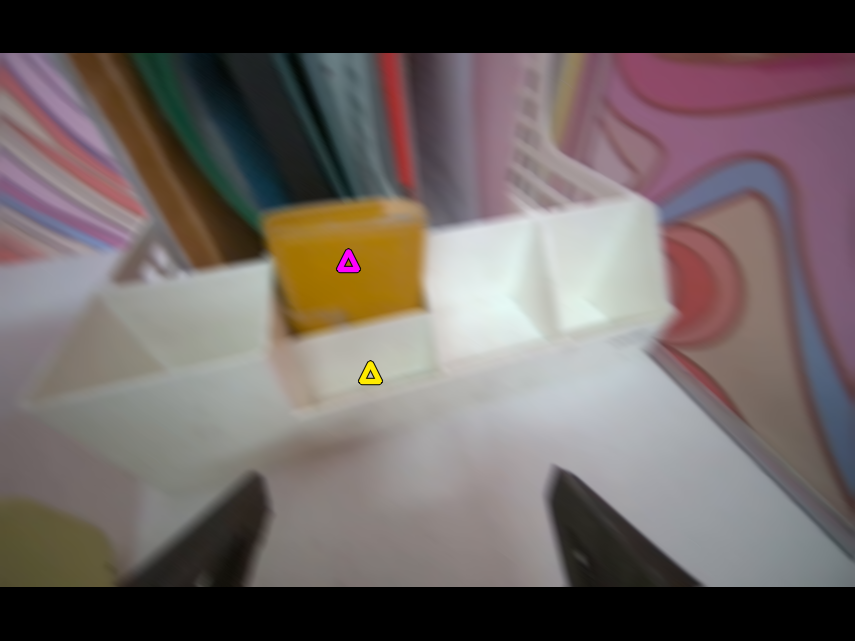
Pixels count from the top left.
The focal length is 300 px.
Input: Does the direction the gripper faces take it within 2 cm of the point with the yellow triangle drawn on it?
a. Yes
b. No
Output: b.
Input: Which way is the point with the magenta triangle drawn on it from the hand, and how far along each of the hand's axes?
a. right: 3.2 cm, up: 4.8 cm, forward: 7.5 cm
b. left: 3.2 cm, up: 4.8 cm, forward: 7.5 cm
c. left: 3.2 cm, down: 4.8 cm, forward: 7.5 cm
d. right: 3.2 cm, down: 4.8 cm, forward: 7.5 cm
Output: b.
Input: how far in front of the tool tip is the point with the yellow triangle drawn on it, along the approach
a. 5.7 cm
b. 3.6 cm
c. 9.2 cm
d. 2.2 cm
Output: c.
